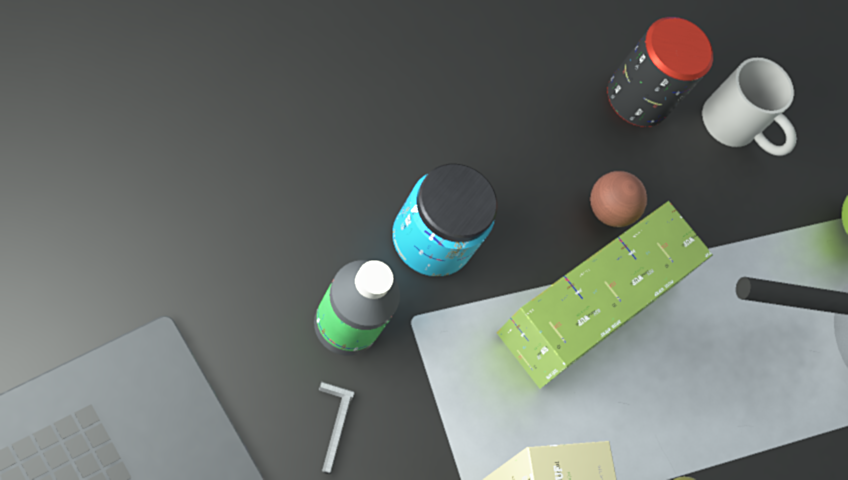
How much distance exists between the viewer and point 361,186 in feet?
4.150

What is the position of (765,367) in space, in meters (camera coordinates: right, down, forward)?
(0.349, 0.130, 1.304)

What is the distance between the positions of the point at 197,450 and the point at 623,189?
0.489 metres

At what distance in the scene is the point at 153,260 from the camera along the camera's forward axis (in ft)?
3.871

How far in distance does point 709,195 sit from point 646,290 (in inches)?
7.95

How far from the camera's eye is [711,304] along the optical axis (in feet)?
4.318

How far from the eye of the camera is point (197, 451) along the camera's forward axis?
111.1 cm

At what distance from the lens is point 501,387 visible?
1.220 metres

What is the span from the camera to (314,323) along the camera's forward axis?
47.05 inches

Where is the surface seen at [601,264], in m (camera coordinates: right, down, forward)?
(0.169, 0.023, 1.216)

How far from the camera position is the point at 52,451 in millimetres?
1078

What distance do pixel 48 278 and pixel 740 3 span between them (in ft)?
2.757

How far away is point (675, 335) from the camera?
1.291 meters

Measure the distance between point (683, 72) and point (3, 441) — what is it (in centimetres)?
73.2

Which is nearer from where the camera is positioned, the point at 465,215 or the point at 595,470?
the point at 595,470

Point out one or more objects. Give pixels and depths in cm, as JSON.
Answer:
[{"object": "mug", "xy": [744, 117], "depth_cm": 134.9}, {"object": "box", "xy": [603, 294], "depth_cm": 120.4}]

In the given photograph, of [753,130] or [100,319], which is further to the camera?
[753,130]
